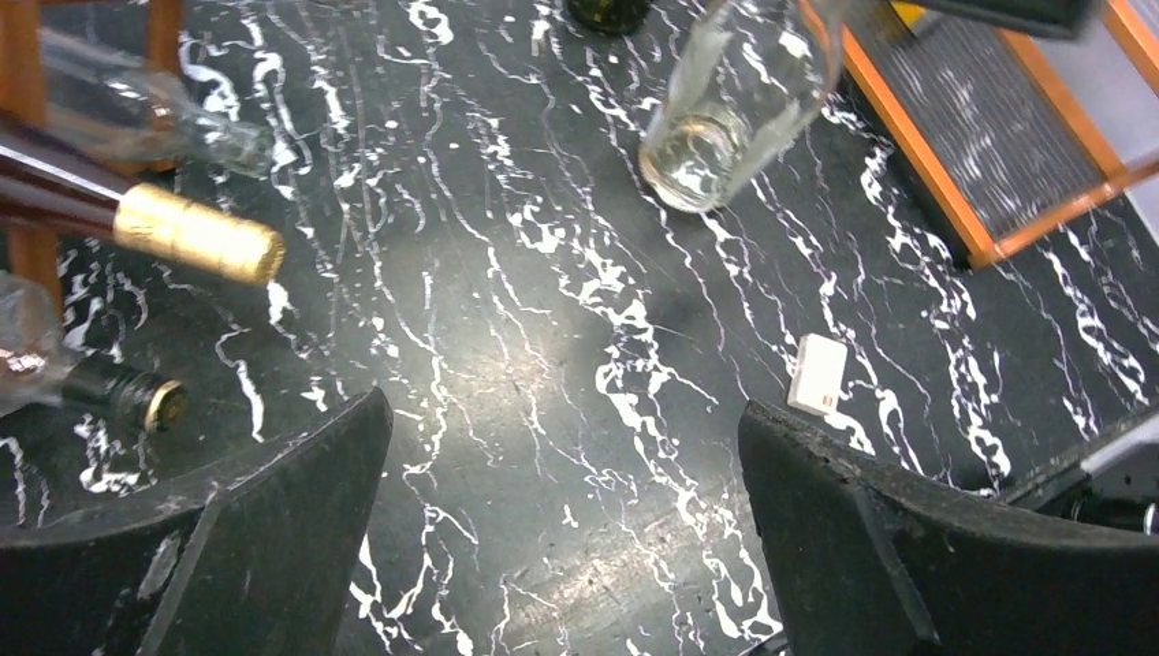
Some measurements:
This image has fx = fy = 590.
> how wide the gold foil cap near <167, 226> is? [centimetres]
2.7 cm.
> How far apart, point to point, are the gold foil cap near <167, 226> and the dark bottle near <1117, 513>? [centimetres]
62.2 cm.
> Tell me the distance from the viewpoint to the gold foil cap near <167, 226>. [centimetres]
26.1 cm.
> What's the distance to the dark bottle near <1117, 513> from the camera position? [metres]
0.421 m.
